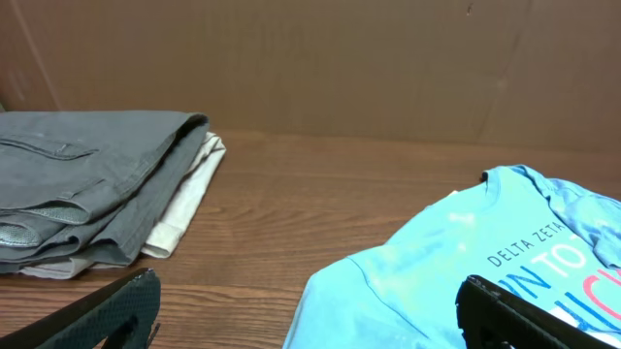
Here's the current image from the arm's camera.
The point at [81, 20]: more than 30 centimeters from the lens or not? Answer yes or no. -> yes
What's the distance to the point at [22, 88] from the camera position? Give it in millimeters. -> Around 557 millimeters.
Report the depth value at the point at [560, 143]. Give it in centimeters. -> Looks like 65.2 centimeters.
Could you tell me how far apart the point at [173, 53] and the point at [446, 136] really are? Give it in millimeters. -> My estimate is 534 millimeters.
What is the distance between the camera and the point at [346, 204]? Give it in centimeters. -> I'd estimate 42.4 centimeters.
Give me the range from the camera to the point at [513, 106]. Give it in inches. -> Approximately 23.7 inches.
